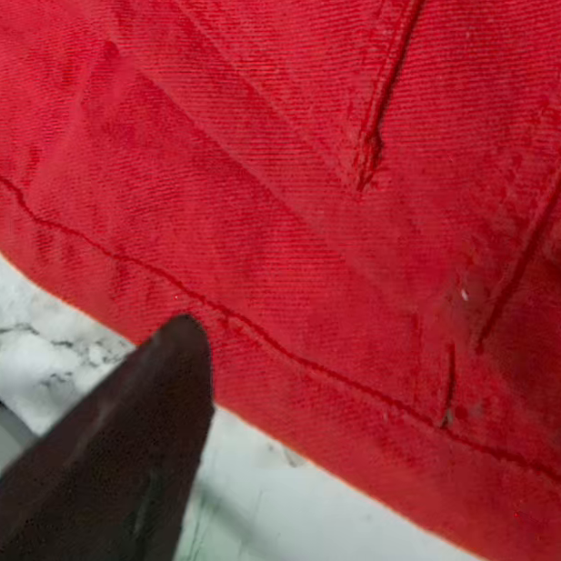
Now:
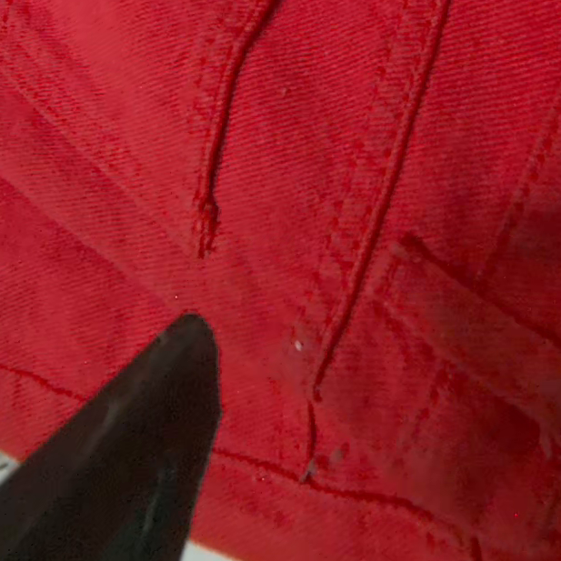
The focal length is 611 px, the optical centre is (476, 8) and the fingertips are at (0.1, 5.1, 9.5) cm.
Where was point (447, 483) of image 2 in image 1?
out of view
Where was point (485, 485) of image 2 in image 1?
out of view
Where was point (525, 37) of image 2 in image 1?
out of view
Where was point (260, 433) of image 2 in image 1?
[395, 372]
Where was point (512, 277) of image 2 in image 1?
out of view
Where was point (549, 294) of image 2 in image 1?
out of view
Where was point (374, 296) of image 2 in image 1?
[551, 259]
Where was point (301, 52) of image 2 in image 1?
out of view
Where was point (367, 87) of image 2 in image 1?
[559, 43]
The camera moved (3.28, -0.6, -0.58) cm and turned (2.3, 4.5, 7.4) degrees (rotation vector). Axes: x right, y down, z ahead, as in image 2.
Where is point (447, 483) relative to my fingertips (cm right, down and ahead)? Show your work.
In image 1: out of view, so can't triangulate
Depth ≈ 11.6 cm
Right of the camera ≈ -0.5 cm
Down from the camera ≈ 8.4 cm
From the fingertips = (right, down, depth) - fingertips = (-0.5, 8.4, 11.6) - (0.1, 5.1, 9.5) = (-0.6, 3.3, 2.1) cm
Between the fingers? no
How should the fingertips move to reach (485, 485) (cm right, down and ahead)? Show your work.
In image 1: out of view, so can't triangulate
Depth ≈ 11.4 cm
Right of the camera ≈ 0.2 cm
Down from the camera ≈ 8.3 cm
From the fingertips = (right, down, depth) - fingertips = (0.2, 8.3, 11.4) - (0.1, 5.1, 9.5) = (0.1, 3.2, 1.9) cm
Between the fingers? no
